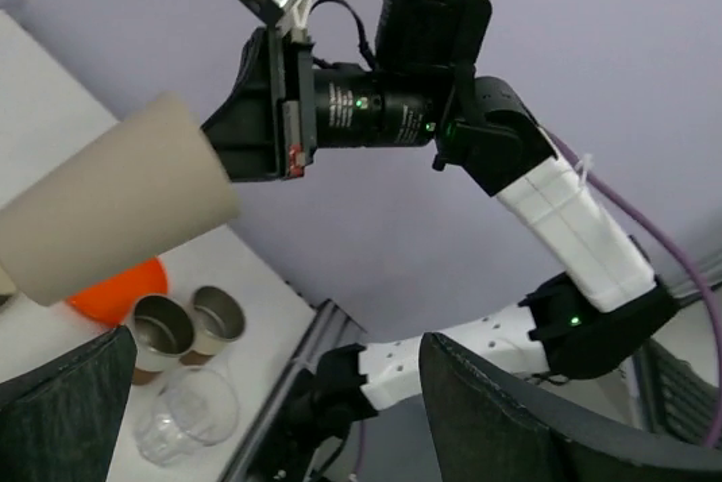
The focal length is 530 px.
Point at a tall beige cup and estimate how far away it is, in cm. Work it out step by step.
Location: (145, 189)
Endpoints: (1, 263), (212, 148)
Apparent size = √((212 - 1)² + (263 - 148)²) = 240 px
Physical size ≈ 13.7 cm
Distance = focal length × physical size / apparent size = 530 × 13.7 / 240 = 30.3 cm
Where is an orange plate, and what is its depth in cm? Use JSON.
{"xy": [105, 301], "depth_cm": 62.3}
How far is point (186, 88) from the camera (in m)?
0.838
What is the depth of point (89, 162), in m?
0.294
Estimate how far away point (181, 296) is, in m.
0.715
